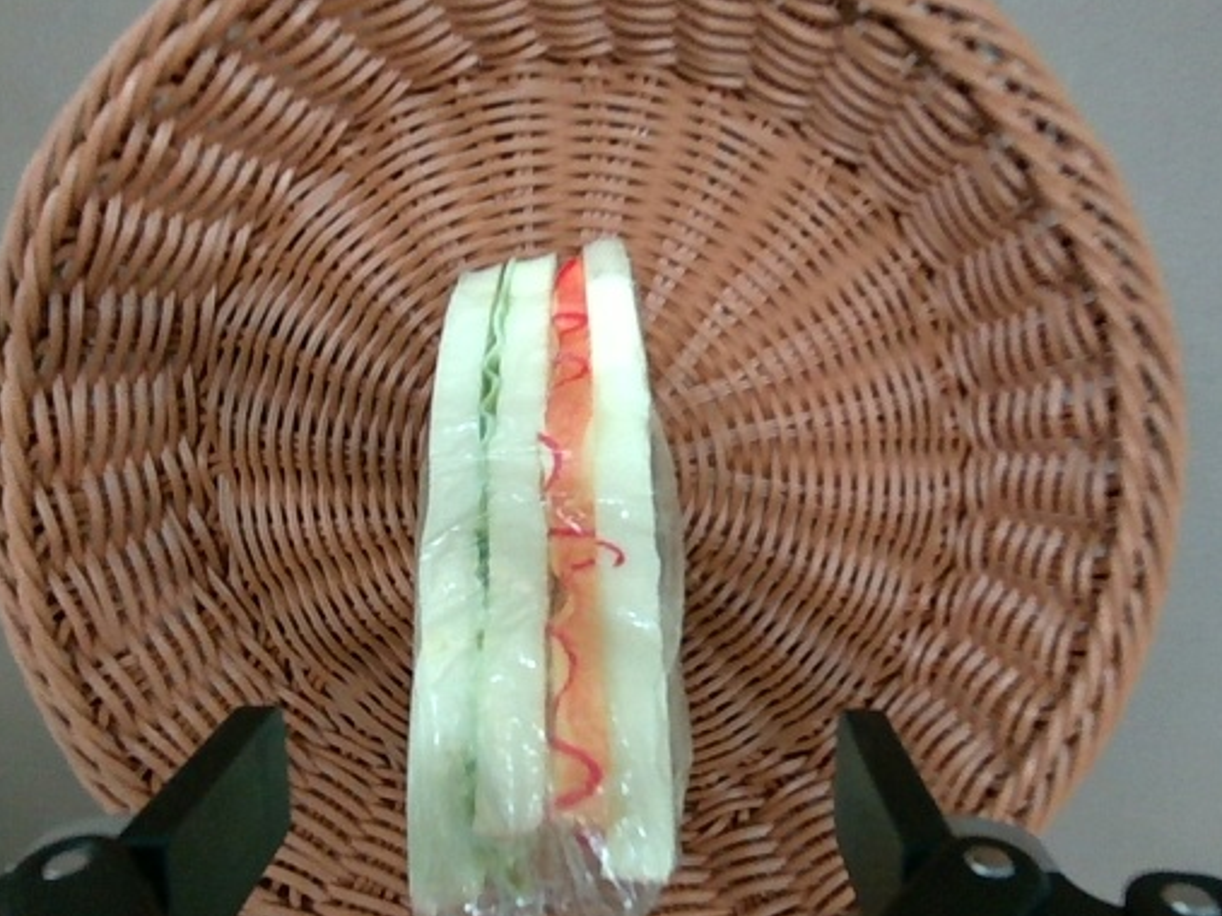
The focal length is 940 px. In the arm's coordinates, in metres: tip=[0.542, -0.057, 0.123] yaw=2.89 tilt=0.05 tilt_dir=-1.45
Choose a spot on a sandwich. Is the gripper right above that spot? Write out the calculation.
Sandwich: pixel (548, 608)
Spot straight below the gripper: (571, 709)
Gap right in the picture ≈ -0.005 m
Gap up in the picture ≈ 0.015 m
Picture right, in the arm's axes = (cos(yaw), sin(yaw)) = (cos(2.89), sin(2.89)) = (-0.969, 0.249)
Picture up, in the arm's axes = (-sin(yaw), cos(yaw)) = (-0.249, -0.969)
Move = gap right × picture right + gap up × picture up = -0.005 × (-0.969, 0.249) + 0.015 × (-0.249, -0.969) = (0.001, -0.016) m
Target = tip + move = (0.542, -0.057) + (0.001, -0.016) = (0.543, -0.073) m
Distance to move = √(0.001² + (-0.016)²) = 0.016 m
Lined up (within 0.02 m)? 0.016 < 0.02, so yes
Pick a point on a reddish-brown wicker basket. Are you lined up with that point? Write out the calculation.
Reddish-brown wicker basket: pixel (943, 292)
Spot straight below the gripper: (571, 709)
Gap right in the picture ≈ 0.095 m
Gap up in the picture ≈ 0.076 m
Picture right, in the arm's axes = (cos(yaw), sin(yaw)) = (cos(2.89), sin(2.89)) = (-0.969, 0.249)
Picture up, in the arm's axes = (-sin(yaw), cos(yaw)) = (-0.249, -0.969)
Move = gap right × picture right + gap up × picture up = 0.095 × (-0.969, 0.249) + 0.076 × (-0.249, -0.969) = (-0.111, -0.050) m
Target = tip + move = (0.542, -0.057) + (-0.111, -0.050) = (0.431, -0.107) m
Distance to move = √((-0.111)² + (-0.050)²) = 0.122 m
Lined up (within 0.02 m)? 0.122 ≥ 0.02, so no
